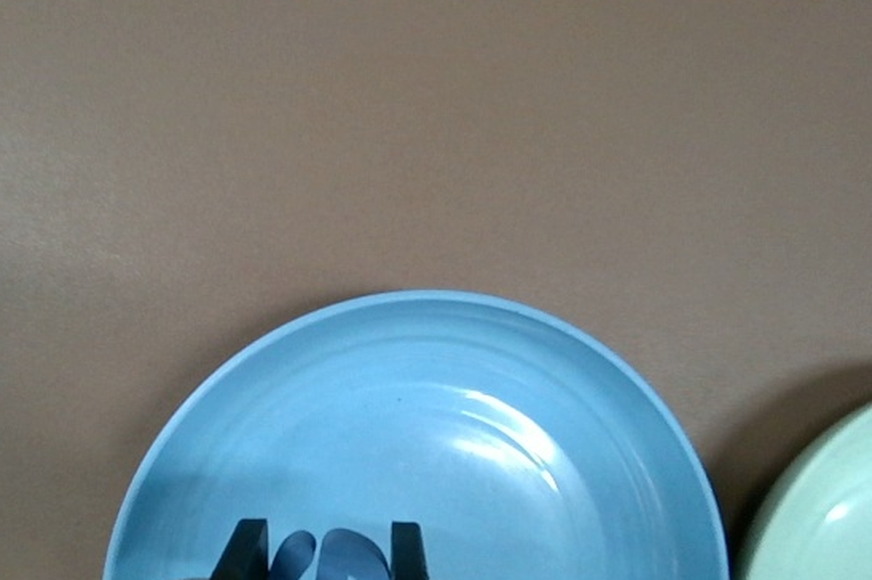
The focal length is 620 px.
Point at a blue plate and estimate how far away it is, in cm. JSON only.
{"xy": [459, 413], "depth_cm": 21.5}
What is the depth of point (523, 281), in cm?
22.3
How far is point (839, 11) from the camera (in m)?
0.238
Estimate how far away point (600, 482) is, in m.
0.215
